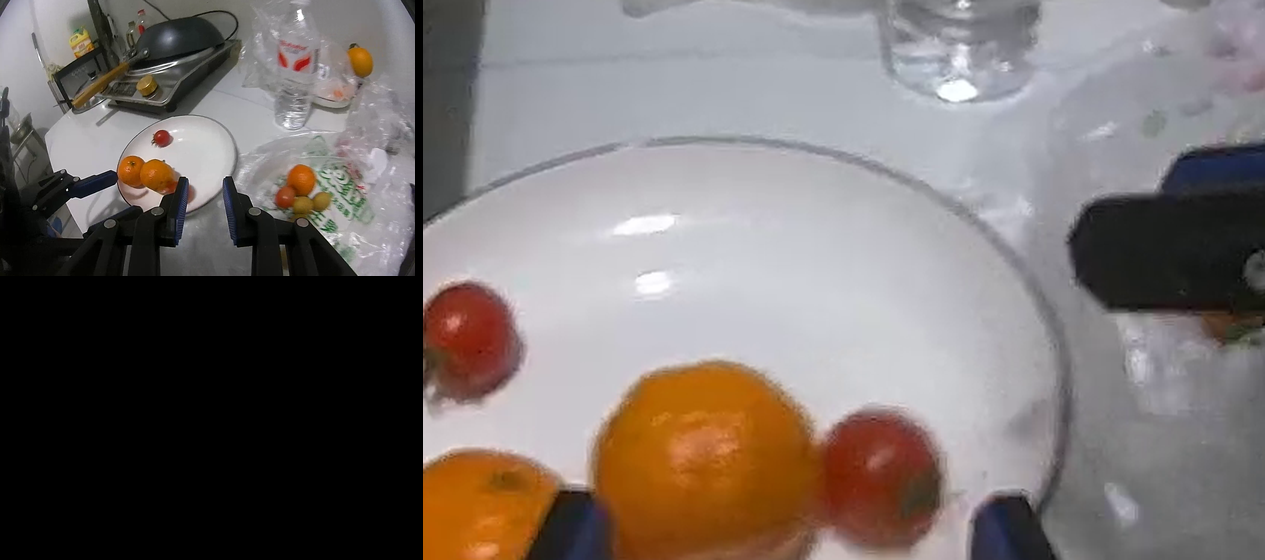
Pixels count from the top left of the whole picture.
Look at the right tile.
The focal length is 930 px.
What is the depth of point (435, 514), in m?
0.150
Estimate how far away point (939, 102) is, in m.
0.356
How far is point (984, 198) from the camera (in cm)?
30.5
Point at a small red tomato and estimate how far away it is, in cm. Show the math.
Location: (469, 334)
Endpoints: (456, 283), (480, 398)
Span in the image = √((480 - 456)² + (398 - 283)²) = 117 px
Actual span ≈ 2.9 cm
Distance = focal length × actual span / span in the image = 930 × 2.9 / 117 = 23.1 cm
